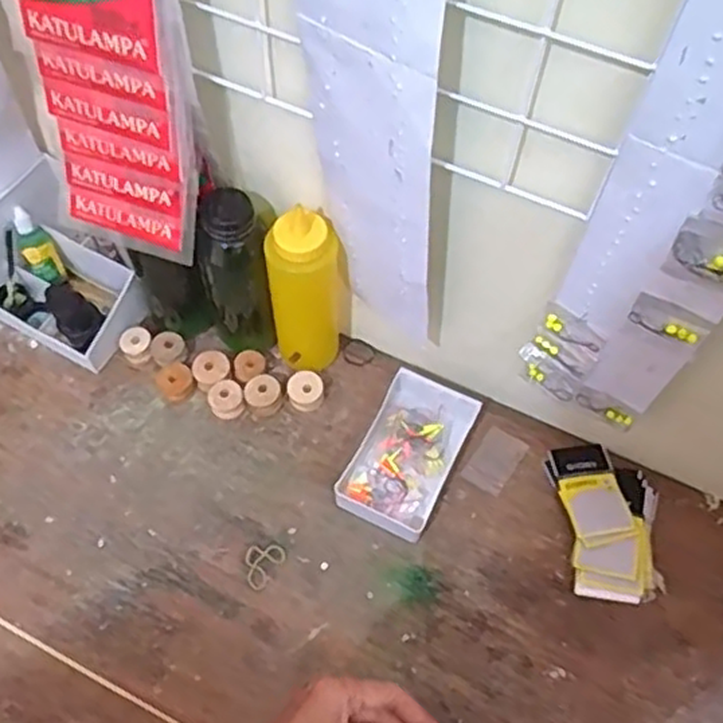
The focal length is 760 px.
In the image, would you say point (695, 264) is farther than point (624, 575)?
No

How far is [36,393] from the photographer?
72.7 centimetres

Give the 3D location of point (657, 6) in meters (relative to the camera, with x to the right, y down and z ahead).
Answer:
(0.139, -0.167, 0.357)

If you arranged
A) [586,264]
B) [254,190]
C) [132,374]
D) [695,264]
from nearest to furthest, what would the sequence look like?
1. [695,264]
2. [586,264]
3. [254,190]
4. [132,374]

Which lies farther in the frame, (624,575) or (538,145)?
(624,575)

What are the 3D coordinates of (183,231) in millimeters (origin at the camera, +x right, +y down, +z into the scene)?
(-139, -101, 593)

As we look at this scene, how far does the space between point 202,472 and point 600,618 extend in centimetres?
36.7

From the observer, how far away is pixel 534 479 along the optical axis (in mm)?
695

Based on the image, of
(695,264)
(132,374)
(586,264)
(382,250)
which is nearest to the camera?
(695,264)

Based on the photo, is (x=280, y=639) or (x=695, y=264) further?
(x=280, y=639)

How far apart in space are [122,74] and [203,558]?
1.286 feet

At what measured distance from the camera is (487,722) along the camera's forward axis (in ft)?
1.974

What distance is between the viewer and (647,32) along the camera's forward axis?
1.214 ft

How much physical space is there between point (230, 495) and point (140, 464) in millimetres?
91

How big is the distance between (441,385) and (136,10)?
41.1 cm

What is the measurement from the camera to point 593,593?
2.076ft

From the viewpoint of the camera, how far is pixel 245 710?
60.2 centimetres

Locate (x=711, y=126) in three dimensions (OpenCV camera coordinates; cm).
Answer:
(17.2, -11.5, 37.3)

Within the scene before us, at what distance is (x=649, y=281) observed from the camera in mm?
478

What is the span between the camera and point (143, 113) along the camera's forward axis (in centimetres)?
52.5

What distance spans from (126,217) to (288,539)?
0.993 ft

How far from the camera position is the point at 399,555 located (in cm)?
66.0

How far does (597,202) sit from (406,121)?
0.124 meters
